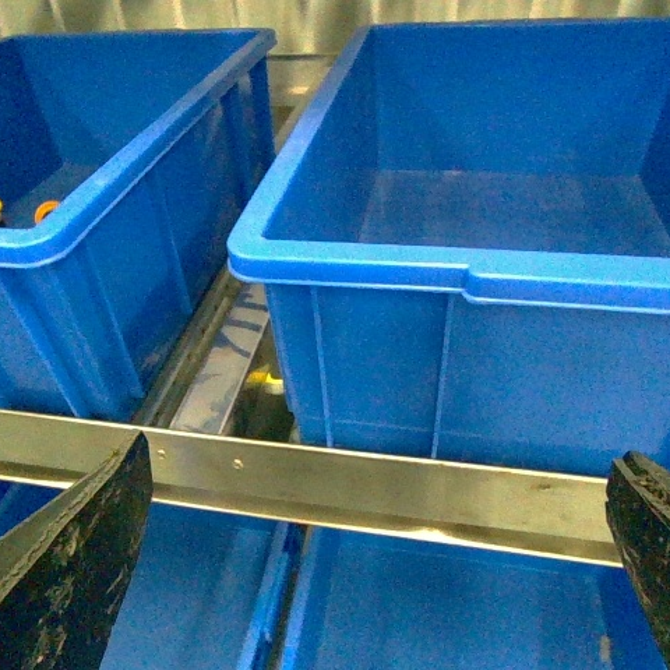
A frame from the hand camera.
fingertip-to-box at pixel x=500, y=279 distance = 16.1 cm.
